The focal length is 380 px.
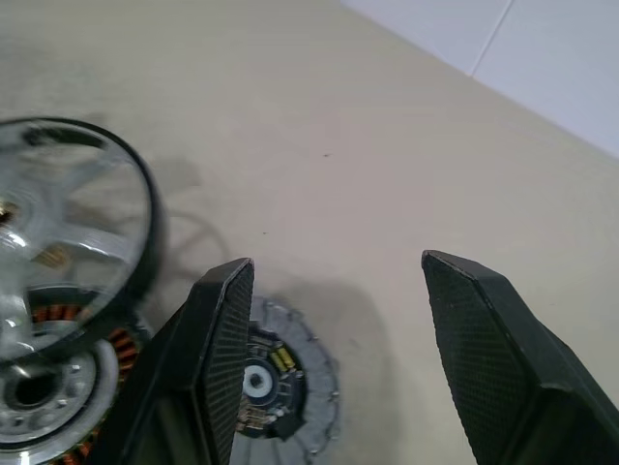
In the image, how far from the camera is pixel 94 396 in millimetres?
162

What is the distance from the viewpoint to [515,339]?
6.2 cm

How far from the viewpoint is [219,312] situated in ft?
0.231

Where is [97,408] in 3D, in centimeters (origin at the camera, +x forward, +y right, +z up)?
(16.0, -8.7, -7.4)

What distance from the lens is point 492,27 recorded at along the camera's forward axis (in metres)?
0.537

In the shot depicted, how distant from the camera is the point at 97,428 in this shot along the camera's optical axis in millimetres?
157

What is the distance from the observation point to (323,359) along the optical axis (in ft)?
0.644

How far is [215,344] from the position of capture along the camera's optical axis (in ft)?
0.214

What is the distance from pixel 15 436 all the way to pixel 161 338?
0.458 feet

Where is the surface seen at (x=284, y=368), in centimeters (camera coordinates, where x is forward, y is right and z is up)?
(18.7, -0.9, -6.6)

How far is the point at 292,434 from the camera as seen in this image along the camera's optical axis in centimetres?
17.2

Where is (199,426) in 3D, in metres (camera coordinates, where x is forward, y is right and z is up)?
(0.060, -0.016, -0.031)

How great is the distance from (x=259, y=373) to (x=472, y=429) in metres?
0.126

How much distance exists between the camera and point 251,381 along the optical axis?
0.181 metres
